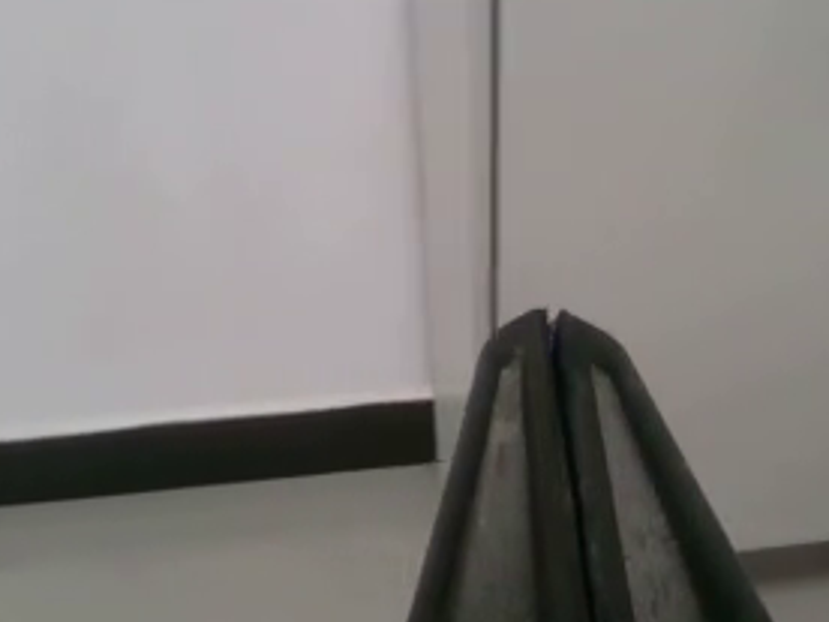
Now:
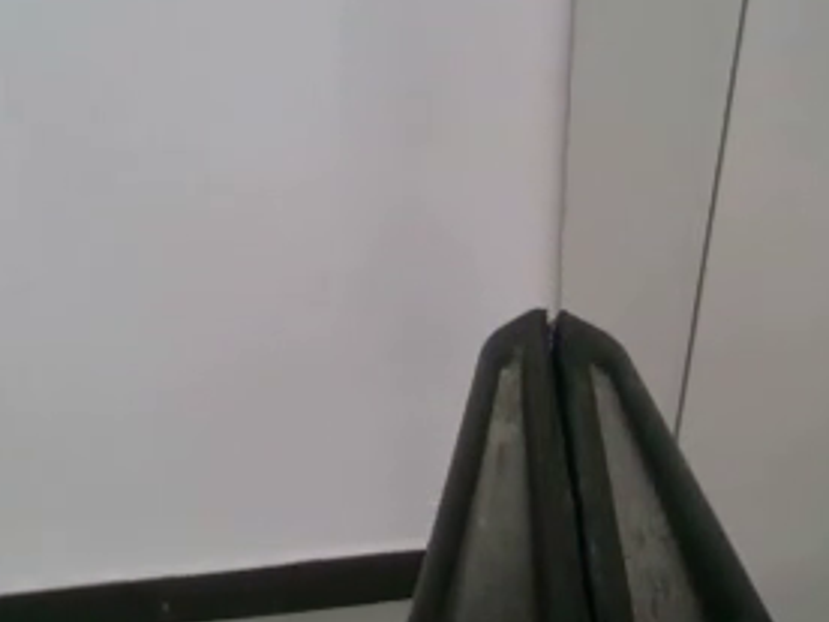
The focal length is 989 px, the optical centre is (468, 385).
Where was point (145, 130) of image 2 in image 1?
out of view
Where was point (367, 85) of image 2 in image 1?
out of view
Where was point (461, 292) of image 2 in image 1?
[290, 67]
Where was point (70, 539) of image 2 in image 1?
out of view
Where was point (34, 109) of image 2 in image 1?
out of view
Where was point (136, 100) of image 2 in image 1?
out of view
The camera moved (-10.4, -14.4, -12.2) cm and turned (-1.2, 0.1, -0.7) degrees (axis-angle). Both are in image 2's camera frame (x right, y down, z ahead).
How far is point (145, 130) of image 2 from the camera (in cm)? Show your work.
Match in image 1: out of view, so can't triangulate
Depth by eye ≈ 63.1 cm
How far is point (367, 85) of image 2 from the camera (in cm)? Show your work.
Match in image 1: out of view, so can't triangulate
Depth by eye ≈ 63.6 cm
